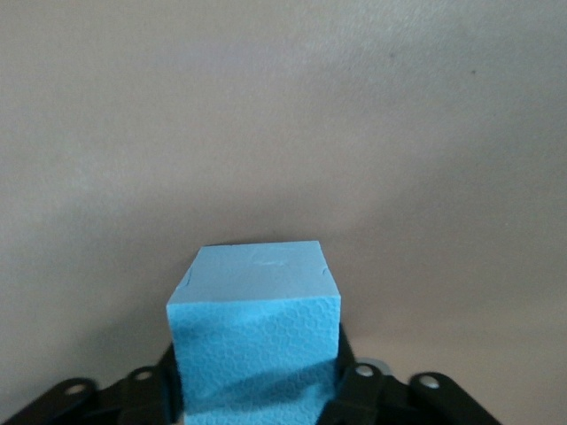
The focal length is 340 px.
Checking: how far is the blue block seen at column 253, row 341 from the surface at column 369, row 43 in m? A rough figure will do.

0.13 metres

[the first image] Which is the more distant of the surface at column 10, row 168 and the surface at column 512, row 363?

The surface at column 512, row 363

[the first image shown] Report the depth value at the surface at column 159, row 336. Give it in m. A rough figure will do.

0.18 metres

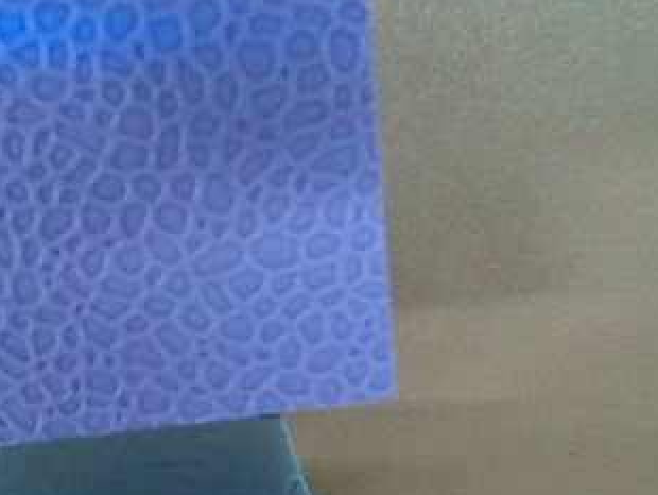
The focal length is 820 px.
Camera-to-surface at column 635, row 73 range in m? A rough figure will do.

0.16 metres

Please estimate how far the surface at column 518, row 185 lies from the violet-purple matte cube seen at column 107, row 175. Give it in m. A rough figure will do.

0.09 metres

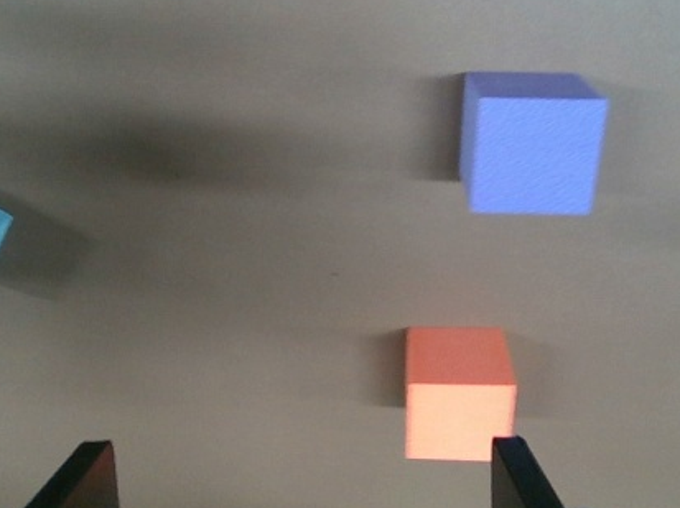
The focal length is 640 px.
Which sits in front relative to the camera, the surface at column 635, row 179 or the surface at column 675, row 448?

The surface at column 635, row 179

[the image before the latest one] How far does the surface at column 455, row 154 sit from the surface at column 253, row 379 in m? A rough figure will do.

0.07 metres

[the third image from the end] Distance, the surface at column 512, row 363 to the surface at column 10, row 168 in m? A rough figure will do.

0.28 metres

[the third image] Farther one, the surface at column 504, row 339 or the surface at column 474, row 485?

The surface at column 474, row 485

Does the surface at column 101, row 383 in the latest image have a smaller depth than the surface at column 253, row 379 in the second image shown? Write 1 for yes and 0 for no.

0

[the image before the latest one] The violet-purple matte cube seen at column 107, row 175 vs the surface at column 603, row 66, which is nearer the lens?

The violet-purple matte cube seen at column 107, row 175

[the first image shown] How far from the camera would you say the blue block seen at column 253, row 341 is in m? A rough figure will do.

0.12 metres

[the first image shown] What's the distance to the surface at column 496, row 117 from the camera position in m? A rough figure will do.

0.16 metres

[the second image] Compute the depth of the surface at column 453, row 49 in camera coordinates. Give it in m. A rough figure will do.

0.15 metres

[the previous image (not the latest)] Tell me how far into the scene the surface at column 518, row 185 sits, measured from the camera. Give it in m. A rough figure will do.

0.16 metres

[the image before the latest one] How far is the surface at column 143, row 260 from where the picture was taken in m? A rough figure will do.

0.09 metres

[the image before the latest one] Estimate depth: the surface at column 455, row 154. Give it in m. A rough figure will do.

0.16 metres

